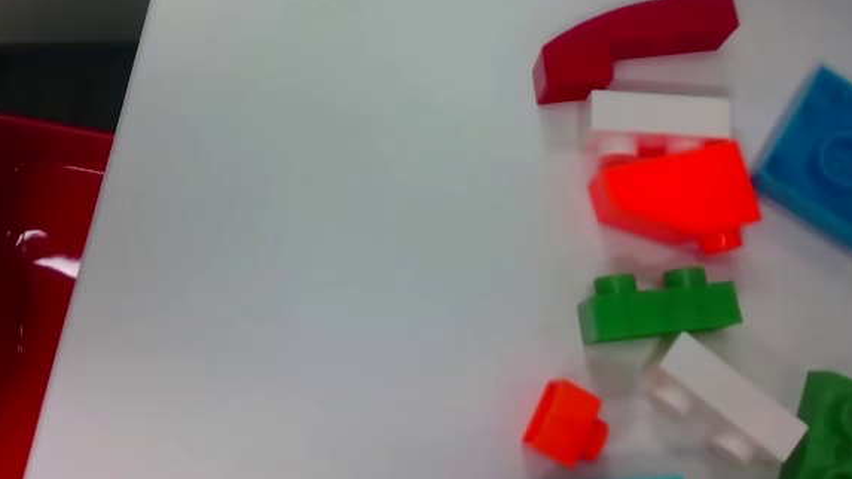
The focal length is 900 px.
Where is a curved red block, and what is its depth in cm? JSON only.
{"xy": [684, 23], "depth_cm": 21.3}
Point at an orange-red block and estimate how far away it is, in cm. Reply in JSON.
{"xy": [565, 432], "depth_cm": 18.8}
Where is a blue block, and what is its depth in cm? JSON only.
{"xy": [814, 171], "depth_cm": 20.8}
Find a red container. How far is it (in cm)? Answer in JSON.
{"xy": [14, 210], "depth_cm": 71.1}
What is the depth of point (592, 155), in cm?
21.7
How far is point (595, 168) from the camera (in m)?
0.216
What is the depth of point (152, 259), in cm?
20.8
